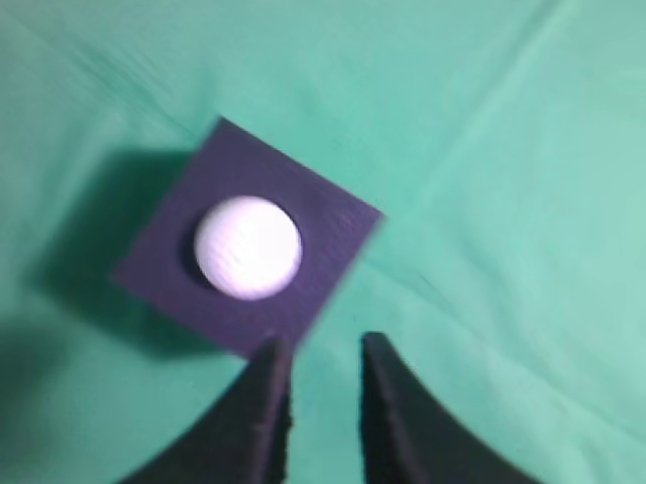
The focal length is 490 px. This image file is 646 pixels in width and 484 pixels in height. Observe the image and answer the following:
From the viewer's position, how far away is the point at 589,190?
29.4 centimetres

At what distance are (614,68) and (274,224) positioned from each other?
0.233 m

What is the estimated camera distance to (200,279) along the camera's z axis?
213 mm

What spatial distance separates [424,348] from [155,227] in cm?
16.8

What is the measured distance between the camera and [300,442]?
72 millimetres

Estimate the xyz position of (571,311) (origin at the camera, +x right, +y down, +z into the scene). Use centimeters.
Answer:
(14.4, 5.1, 29.2)

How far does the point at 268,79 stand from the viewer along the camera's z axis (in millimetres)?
301

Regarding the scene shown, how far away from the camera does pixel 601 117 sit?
296 mm

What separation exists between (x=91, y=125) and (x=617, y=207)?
0.317 m

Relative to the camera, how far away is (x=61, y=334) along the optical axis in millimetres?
294

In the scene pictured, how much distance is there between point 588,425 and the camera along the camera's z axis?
29.0 centimetres

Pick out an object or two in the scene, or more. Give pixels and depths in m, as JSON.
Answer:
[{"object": "ball", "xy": [247, 247], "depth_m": 0.201}]

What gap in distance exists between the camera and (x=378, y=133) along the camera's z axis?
29.8 centimetres

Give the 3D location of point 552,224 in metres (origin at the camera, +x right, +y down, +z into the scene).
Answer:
(0.134, 0.000, 0.294)

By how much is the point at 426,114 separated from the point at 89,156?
0.671 feet
